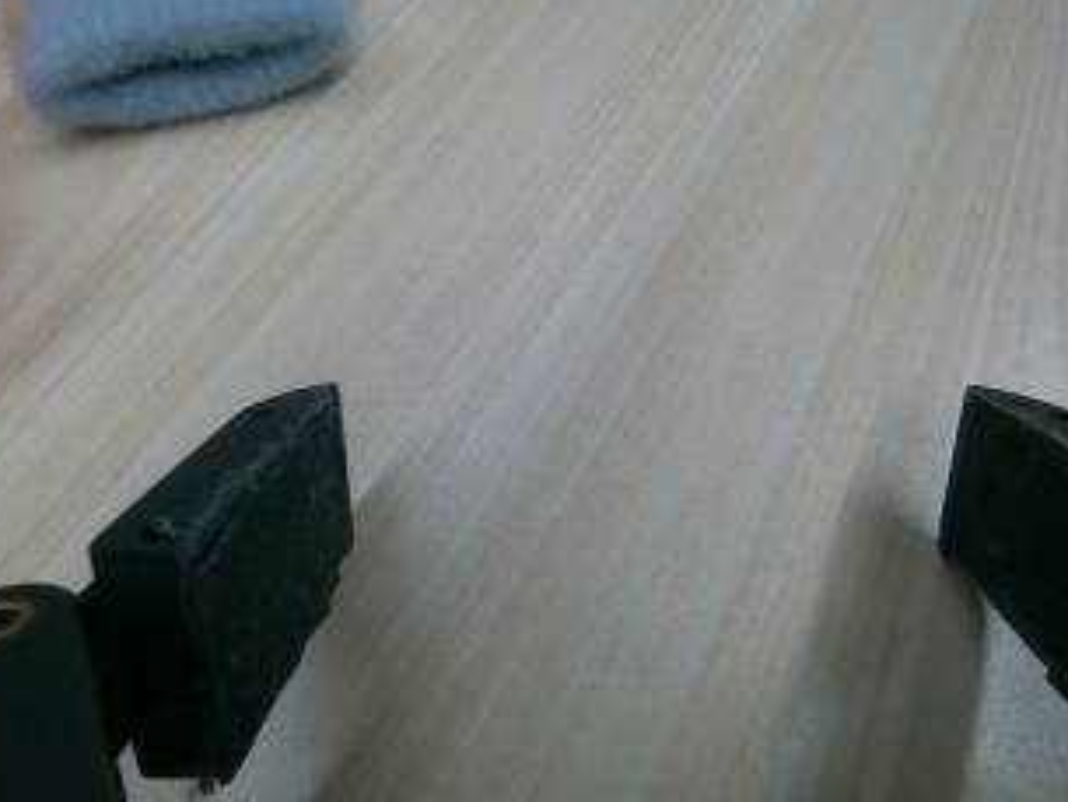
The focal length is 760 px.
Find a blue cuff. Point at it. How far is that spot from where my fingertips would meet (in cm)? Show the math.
Where the fingertips would meet: pixel (646, 432), depth ≈ 11.4 cm
Blue cuff: pixel (162, 40), depth ≈ 12.6 cm
Ahead = object depth - fingertip depth = 12.6 - 11.4 = 1.2 cm
Right of the fingertips ≈ -8.0 cm
Down from the fingertips ≈ -6.5 cm
Straight-line distance = √(ahead² + right² + down²) = √(1.2² + (-8.0)² + (-6.5)²) = 10.4 cm
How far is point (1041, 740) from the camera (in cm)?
9.3
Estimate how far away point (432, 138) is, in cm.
13.9
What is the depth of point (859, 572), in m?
0.103
